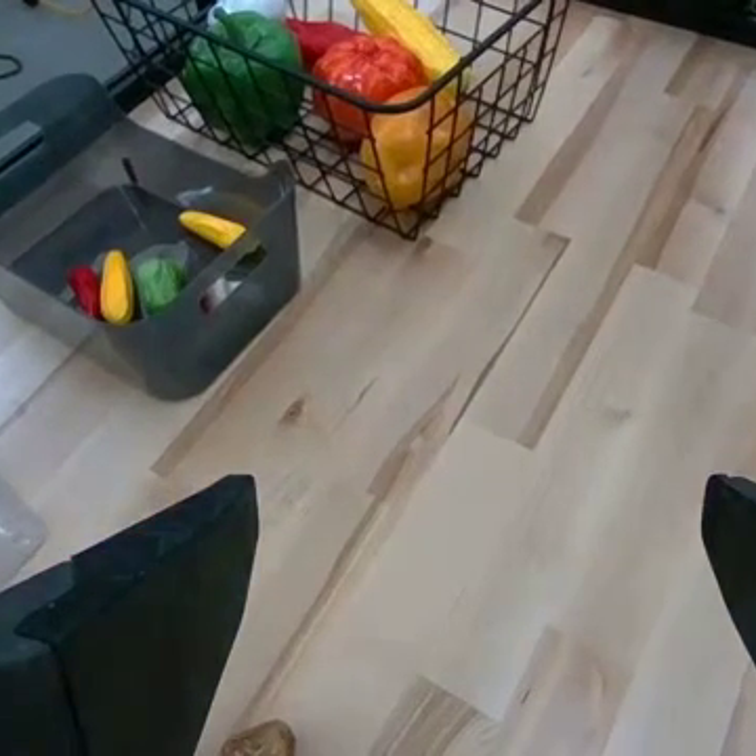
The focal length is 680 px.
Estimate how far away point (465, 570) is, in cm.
33.4
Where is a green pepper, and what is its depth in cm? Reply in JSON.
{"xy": [244, 95], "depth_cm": 45.8}
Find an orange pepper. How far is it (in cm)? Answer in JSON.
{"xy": [412, 156], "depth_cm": 41.7}
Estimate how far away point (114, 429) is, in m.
0.38
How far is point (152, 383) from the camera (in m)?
0.37
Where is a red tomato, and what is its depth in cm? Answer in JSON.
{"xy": [366, 66], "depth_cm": 45.9}
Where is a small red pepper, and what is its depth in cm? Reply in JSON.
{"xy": [82, 280], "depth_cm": 41.9}
